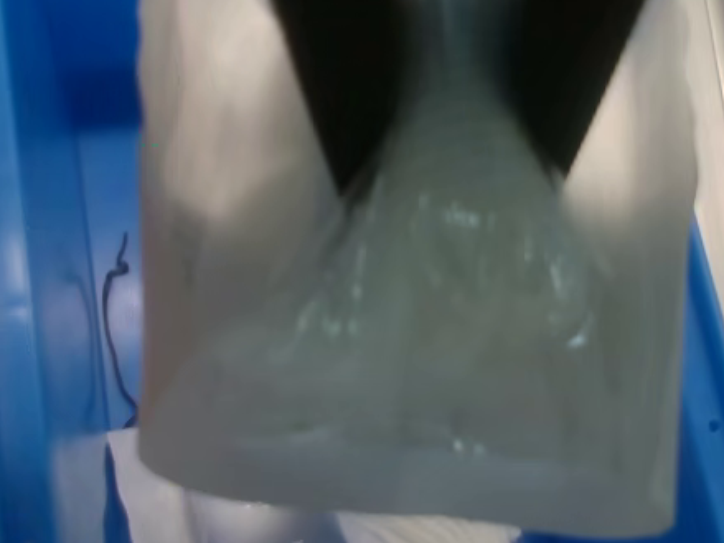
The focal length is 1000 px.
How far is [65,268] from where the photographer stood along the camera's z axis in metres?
0.26

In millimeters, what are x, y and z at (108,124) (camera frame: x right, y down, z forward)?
(-84, -49, 340)

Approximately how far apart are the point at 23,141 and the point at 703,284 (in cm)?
14.9

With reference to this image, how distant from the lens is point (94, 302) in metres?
0.32

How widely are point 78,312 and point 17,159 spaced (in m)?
0.07

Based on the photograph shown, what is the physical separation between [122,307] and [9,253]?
122 mm

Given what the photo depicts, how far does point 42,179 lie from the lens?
244mm

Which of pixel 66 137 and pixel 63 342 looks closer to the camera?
pixel 63 342

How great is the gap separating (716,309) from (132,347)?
18.4 centimetres

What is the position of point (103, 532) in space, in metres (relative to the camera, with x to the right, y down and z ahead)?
(-0.064, 0.065, 0.256)

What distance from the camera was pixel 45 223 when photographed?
0.770 feet

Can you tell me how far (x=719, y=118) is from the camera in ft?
1.24

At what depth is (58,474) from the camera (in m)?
0.20

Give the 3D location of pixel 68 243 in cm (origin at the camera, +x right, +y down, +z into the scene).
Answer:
(-7.8, -0.7, 27.3)

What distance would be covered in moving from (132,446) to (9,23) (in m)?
0.13

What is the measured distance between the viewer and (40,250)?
0.22 meters

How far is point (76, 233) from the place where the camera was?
300 millimetres

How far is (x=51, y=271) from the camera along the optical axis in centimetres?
23.3
